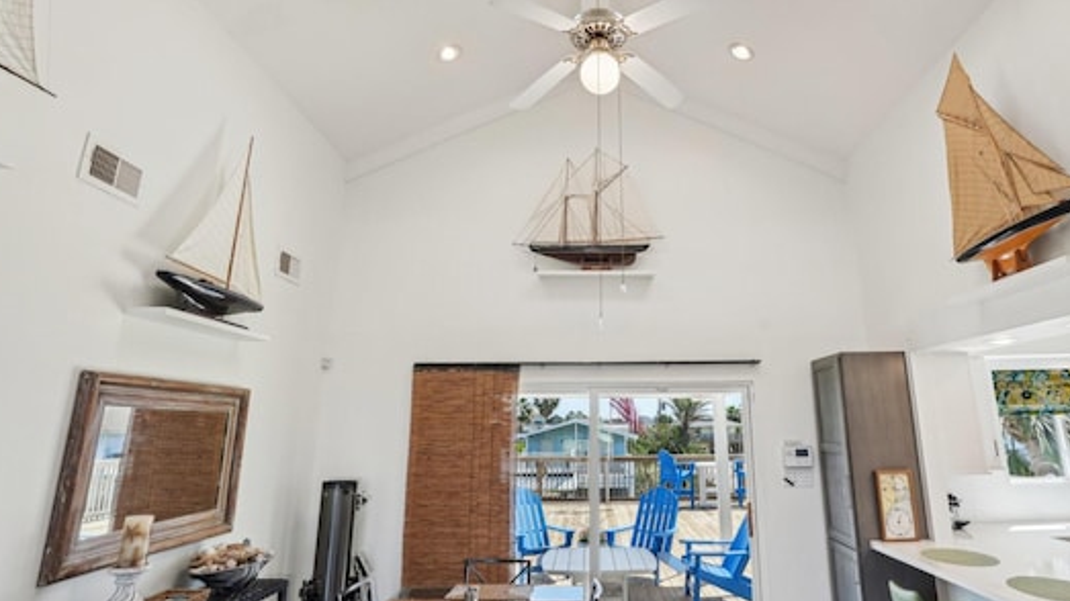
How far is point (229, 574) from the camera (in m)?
2.959
